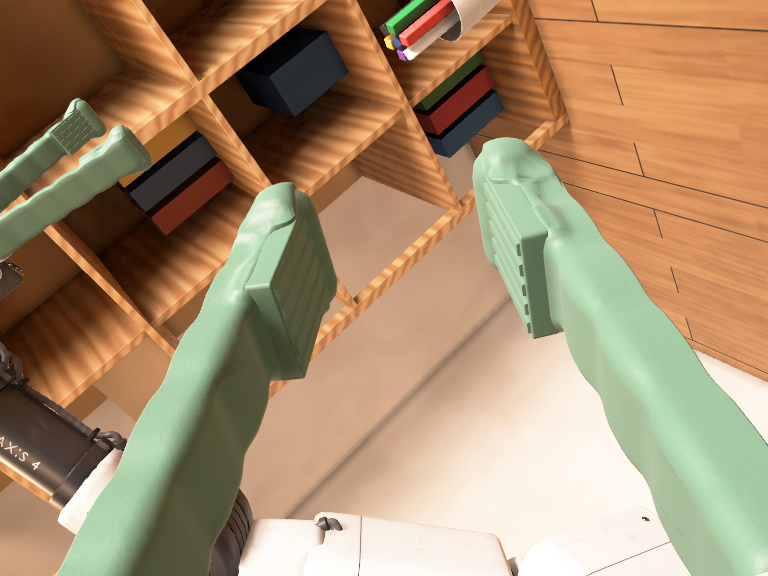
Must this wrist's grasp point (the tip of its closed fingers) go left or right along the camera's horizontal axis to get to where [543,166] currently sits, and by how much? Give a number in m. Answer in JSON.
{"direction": "right", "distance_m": 0.030}

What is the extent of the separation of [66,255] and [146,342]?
428mm

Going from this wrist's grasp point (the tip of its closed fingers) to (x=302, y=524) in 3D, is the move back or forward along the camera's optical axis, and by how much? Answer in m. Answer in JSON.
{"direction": "forward", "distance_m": 0.438}

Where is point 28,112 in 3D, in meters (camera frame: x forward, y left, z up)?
(2.048, 1.016, 0.502)

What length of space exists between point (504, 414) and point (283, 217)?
2991 mm

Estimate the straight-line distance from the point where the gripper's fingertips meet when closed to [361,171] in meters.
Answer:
2.562

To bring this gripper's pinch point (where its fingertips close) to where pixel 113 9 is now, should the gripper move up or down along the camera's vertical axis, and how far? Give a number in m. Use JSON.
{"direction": "up", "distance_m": 0.663}

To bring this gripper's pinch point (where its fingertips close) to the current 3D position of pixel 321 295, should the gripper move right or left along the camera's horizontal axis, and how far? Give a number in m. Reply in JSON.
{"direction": "left", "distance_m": 0.019}

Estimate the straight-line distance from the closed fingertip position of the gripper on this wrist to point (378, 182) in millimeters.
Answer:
2734

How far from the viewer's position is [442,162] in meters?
3.023

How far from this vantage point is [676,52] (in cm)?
184.0

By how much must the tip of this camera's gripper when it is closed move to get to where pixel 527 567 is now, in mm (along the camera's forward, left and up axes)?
(402, -112, -241)

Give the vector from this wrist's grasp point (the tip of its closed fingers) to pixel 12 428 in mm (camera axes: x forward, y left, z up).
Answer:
(386, 296, -126)

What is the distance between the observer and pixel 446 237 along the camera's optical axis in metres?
3.174

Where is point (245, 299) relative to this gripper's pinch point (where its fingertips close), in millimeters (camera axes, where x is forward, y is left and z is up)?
(-34, 32, -18)

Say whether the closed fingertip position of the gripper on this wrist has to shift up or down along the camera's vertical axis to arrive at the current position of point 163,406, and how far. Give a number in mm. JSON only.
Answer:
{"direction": "down", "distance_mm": 35}

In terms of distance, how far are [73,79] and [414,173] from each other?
3.459ft

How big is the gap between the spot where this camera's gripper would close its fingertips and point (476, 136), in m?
2.888

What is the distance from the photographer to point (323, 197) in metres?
2.671

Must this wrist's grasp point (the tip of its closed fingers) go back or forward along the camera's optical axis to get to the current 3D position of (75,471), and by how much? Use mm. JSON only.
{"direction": "forward", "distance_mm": 389}
